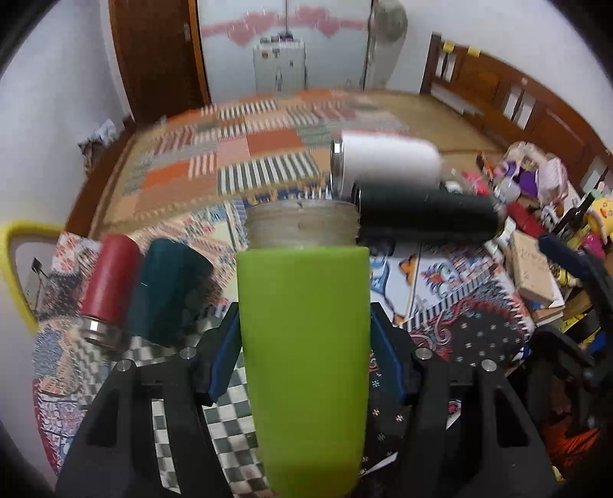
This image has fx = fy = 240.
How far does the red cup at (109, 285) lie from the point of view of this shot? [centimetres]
17
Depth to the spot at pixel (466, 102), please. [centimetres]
99
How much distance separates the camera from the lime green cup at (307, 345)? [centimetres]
9
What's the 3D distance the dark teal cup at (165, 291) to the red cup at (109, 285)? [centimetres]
9
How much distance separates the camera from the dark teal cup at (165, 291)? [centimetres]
16
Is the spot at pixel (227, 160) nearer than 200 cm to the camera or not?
Yes
